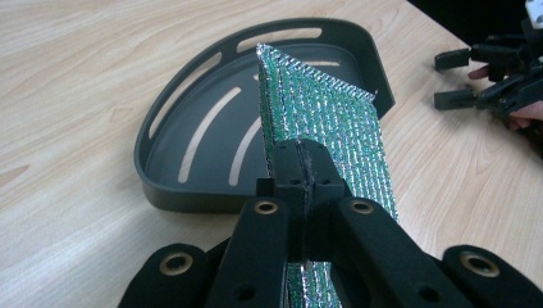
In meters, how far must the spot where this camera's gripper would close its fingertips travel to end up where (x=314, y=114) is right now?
0.048

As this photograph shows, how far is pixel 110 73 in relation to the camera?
10.04 inches

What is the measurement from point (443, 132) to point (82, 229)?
14.63 inches

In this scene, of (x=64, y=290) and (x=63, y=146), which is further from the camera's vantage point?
(x=63, y=146)

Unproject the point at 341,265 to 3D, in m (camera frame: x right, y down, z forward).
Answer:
(0.019, 0.030, 0.076)

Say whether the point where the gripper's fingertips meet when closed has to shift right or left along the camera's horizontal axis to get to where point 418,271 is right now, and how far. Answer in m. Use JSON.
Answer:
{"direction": "right", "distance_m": 0.018}

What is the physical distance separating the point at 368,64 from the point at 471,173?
169mm

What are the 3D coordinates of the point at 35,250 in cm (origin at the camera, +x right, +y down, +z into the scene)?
(-15.1, 6.1, 17.6)

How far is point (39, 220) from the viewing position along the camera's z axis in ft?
0.605

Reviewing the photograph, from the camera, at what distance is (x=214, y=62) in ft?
0.919

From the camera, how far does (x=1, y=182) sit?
0.190 m

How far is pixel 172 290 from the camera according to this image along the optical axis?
0.170ft

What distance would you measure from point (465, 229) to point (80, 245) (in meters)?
0.328

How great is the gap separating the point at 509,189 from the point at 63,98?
0.459 meters

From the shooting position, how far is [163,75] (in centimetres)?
26.9

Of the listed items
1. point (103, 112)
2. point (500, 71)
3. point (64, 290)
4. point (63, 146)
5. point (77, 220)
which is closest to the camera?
point (64, 290)

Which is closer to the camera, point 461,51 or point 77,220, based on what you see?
point 77,220

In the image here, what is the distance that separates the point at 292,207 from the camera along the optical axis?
82 millimetres

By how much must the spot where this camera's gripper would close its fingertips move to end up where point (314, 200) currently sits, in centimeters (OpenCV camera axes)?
(0.3, 0.6, -3.2)

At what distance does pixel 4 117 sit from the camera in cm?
21.2

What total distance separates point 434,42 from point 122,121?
17.69 inches

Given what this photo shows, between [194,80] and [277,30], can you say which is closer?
[194,80]

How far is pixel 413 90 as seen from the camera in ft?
1.166

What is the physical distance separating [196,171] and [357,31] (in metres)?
0.248

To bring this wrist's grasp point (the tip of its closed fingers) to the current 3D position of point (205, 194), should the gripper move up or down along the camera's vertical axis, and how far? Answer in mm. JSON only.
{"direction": "down", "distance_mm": 19}

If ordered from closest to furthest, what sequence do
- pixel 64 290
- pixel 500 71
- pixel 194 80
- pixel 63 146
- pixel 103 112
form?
pixel 64 290 < pixel 63 146 < pixel 103 112 < pixel 194 80 < pixel 500 71

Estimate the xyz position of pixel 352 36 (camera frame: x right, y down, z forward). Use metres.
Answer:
(0.098, -0.141, 0.333)
